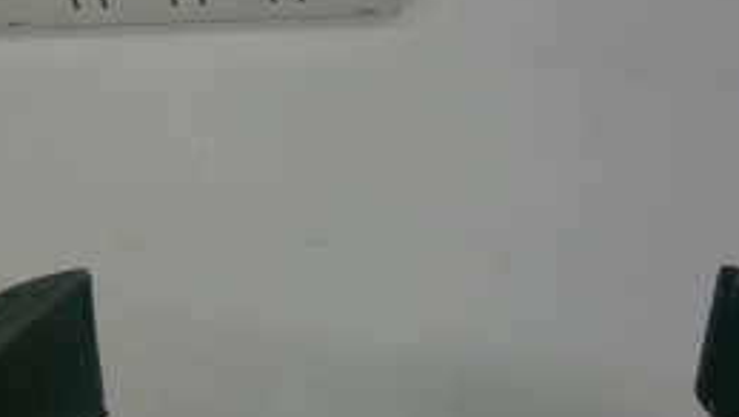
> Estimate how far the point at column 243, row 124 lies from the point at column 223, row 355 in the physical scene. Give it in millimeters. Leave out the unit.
98
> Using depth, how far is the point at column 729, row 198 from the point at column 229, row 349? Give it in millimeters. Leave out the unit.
170
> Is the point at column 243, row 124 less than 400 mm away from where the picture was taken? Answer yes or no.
Yes
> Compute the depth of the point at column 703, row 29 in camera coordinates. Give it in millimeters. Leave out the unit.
278
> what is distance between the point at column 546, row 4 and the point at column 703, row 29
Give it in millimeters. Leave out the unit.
67
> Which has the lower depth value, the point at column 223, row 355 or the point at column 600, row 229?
point at column 223, row 355
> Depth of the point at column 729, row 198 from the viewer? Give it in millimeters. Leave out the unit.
213
